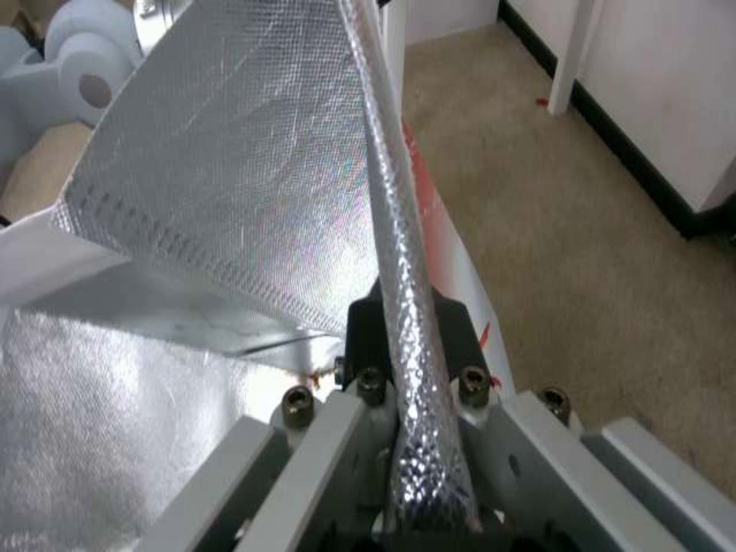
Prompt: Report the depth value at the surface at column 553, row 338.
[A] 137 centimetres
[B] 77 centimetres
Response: [B]

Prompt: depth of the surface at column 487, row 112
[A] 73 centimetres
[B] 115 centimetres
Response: [B]

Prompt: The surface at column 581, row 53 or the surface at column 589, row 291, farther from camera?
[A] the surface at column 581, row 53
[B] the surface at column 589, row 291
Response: [A]

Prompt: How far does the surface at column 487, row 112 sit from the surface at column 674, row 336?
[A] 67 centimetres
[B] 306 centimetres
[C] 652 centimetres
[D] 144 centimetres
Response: [A]

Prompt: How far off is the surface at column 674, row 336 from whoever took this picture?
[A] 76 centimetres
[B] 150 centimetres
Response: [A]

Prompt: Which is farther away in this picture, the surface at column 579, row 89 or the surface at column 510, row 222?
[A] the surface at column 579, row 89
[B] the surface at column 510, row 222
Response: [A]

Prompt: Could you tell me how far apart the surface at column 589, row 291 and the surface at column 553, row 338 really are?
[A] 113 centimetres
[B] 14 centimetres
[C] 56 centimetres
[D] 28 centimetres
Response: [B]

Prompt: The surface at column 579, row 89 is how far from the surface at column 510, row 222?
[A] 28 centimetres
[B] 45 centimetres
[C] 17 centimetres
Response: [B]

